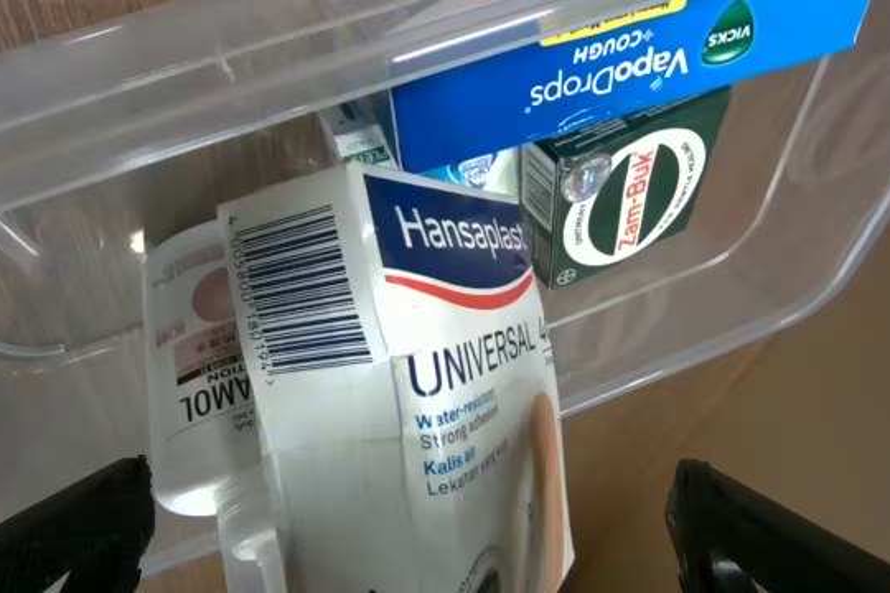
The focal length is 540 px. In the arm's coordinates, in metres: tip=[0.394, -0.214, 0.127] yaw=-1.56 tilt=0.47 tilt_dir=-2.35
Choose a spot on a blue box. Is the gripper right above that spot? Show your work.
Blue box: at (681, 48)
Going straight down, the gripper lands at: (407, 487)
Offset right in the picture ≈ 0.082 m
Offset up in the picture ≈ 0.048 m
Picture right, in the arm's axes = (cos(yaw), sin(yaw)) = (cos(-1.56), sin(-1.56)) = (0.011, -1.000)
Picture up, in the arm's axes = (-sin(yaw), cos(yaw)) = (1.000, 0.011)
Move = offset right × picture right + offset up × picture up = 0.082 × (0.011, -1.000) + 0.048 × (1.000, 0.011) = (0.049, -0.081) m
New position = tip + move = (0.394, -0.214) + (0.049, -0.081) = (0.443, -0.295) m
Length of the move = √(0.049² + (-0.081)²) = 0.095 m
Lined up (within 0.02 m)? 0.095 ≥ 0.02, so no
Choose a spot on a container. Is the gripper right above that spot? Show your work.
Container: at (0, 256)
Going straight down, the gripper lands at: (407, 487)
Offset right in the picture ≈ -0.102 m
Offset up in the picture ≈ -0.030 m (measured in the arm's xy plane; from this camera angle, the point appears above the landing spot)
Picture right, in the arm's axes = (cos(yaw), sin(yaw)) = (cos(-1.56), sin(-1.56)) = (0.011, -1.000)
Picture up, in the arm's axes = (-sin(yaw), cos(yaw)) = (1.000, 0.011)
Move = offset right × picture right + offset up × picture up = -0.102 × (0.011, -1.000) + (-0.030) × (1.000, 0.011) = (-0.031, 0.102) m
New position = tip + move = (0.394, -0.214) + (-0.031, 0.102) = (0.363, -0.112) m
Length of the move = √((-0.031)² + 0.102²) = 0.107 m
Lined up (within 0.02 m)? 0.107 ≥ 0.02, so no
